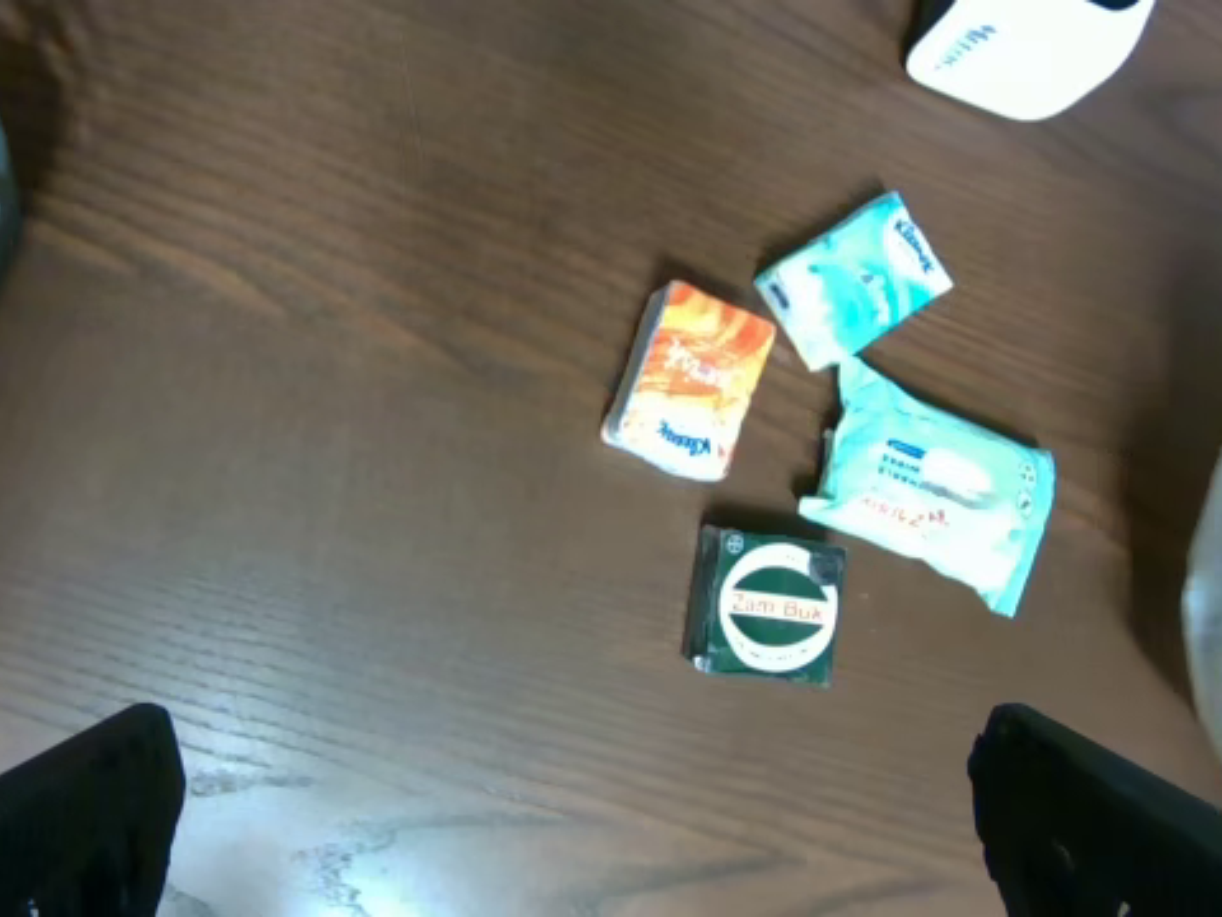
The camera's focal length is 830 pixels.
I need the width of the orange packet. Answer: In reality, the orange packet is 0.055 m wide.
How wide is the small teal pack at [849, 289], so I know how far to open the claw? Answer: Side to side, the width of the small teal pack at [849, 289] is about 0.051 m.
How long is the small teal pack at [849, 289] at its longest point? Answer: From one end to the other, the small teal pack at [849, 289] is roughly 0.076 m.
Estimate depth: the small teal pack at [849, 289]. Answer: The depth at the small teal pack at [849, 289] is 0.367 m.
